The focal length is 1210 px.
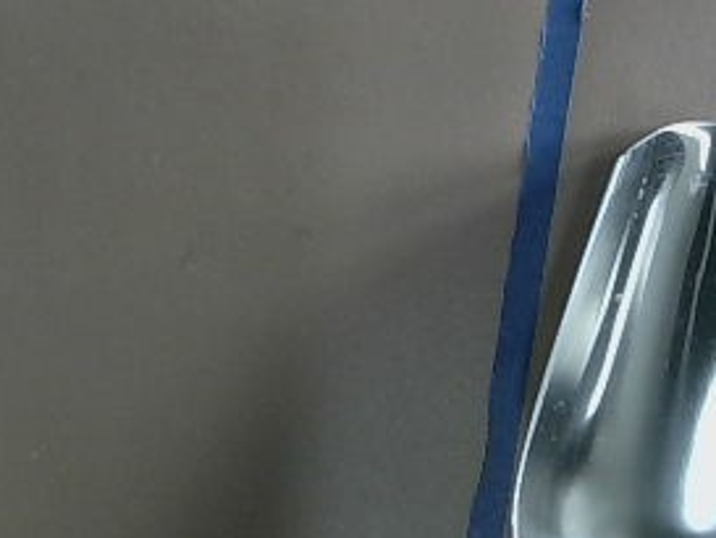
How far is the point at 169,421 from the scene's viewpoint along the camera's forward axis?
1.143 ft

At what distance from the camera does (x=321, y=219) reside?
1.099 ft

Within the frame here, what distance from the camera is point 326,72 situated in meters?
0.33

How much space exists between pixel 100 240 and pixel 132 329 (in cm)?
2.6

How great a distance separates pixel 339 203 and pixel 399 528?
0.09 meters

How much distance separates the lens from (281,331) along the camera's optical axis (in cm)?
34.1

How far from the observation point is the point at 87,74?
335 mm

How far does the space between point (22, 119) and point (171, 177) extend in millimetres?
43

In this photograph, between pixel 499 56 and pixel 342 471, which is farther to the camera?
pixel 342 471

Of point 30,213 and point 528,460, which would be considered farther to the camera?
point 30,213

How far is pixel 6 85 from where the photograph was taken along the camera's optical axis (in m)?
0.34

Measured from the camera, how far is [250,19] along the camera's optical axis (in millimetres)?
328

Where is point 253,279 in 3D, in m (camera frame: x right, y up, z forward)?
(-0.028, -0.003, 0.340)

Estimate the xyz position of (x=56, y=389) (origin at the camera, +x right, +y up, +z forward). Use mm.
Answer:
(-82, -33, 350)

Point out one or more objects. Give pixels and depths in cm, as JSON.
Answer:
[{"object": "metal scoop", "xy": [714, 429], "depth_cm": 31.0}]

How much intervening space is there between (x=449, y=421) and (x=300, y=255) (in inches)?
2.43

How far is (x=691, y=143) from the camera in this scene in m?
0.32

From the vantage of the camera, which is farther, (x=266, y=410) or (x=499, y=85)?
(x=266, y=410)
